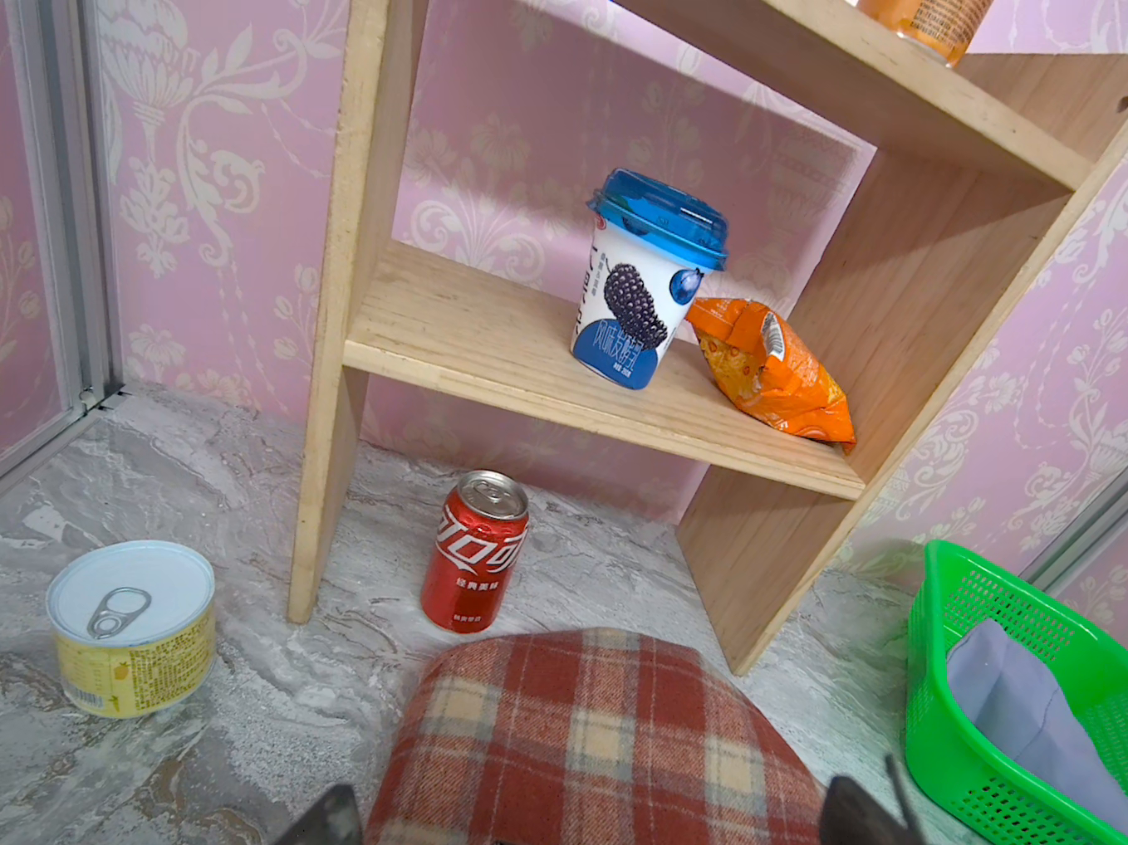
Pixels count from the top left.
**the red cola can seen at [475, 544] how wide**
about 0.059 m

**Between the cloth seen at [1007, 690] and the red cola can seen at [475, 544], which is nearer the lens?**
the red cola can

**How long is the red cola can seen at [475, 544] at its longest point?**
about 0.122 m

